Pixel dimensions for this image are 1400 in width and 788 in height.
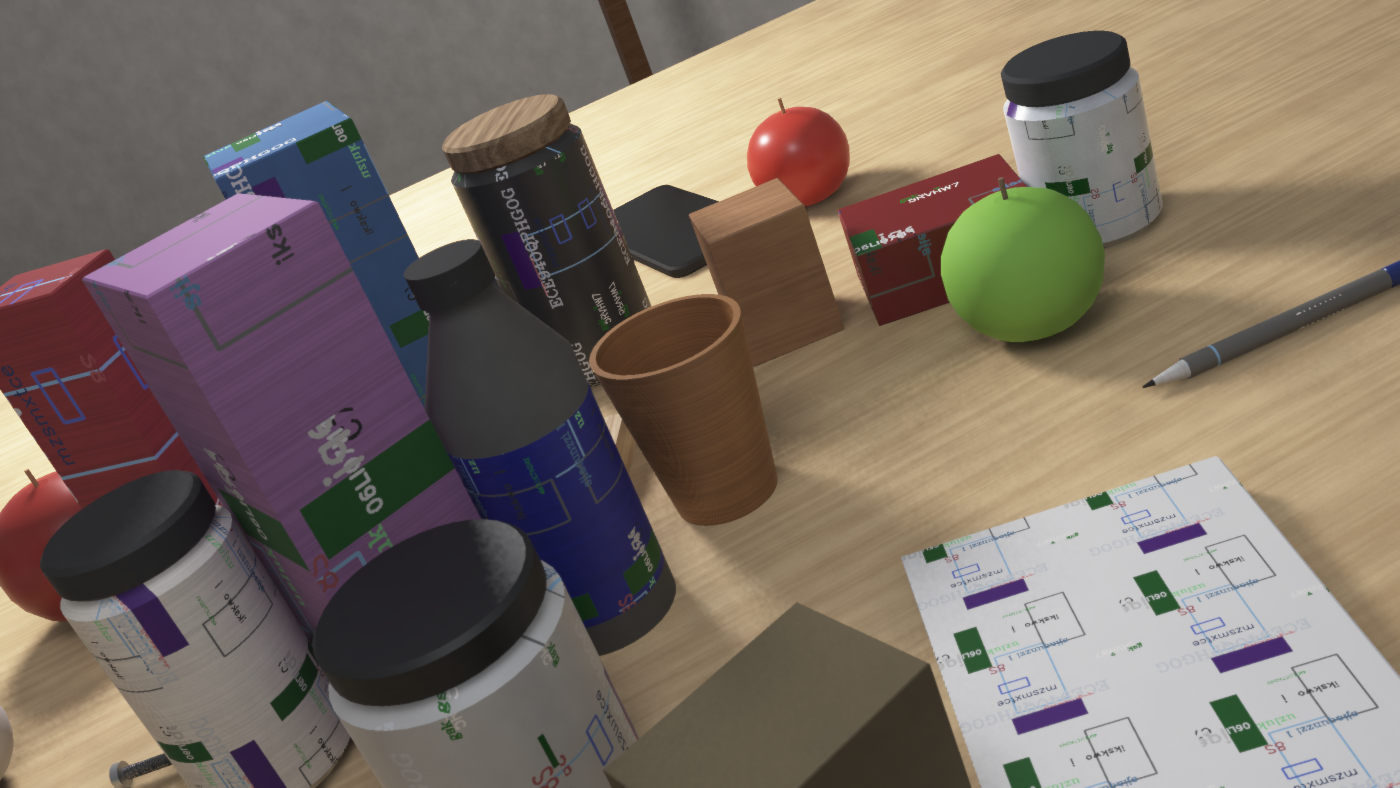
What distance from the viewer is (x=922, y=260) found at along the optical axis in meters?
0.666

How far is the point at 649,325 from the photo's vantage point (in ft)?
1.925

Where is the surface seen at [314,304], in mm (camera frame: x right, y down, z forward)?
(-130, -30, 445)

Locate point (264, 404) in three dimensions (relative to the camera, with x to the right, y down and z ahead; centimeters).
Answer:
(-14.5, 0.4, 43.9)

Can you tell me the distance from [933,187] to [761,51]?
0.567 metres

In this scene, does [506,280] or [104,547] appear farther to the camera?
[506,280]

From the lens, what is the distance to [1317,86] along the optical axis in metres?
0.752

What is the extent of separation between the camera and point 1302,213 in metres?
0.635

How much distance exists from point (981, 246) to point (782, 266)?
0.118 metres

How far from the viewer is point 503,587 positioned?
40.7 cm

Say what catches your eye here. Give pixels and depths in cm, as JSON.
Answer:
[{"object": "cup", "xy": [692, 404], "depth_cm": 53.8}]

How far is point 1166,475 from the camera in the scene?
47.9 centimetres

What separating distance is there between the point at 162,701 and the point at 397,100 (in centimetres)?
298.9

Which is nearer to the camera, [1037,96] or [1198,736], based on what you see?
[1198,736]

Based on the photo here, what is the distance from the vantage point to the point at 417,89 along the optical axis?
3258 millimetres

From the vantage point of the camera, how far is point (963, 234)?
0.596 m

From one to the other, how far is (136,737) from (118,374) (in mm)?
172
